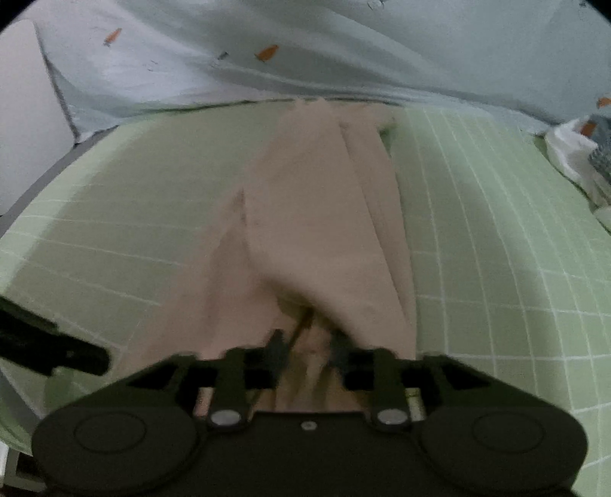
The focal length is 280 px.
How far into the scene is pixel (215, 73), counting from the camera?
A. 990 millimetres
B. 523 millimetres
B. 523 millimetres

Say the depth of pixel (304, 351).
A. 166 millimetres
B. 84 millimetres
A. 166 millimetres

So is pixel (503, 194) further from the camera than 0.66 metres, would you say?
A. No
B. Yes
A. No

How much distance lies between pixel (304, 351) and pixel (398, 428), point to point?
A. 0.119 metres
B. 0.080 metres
A. 0.119 metres

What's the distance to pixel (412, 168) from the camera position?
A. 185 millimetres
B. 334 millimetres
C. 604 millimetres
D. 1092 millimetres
B. 334 millimetres

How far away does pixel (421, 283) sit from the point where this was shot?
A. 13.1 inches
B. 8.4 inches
B. 8.4 inches

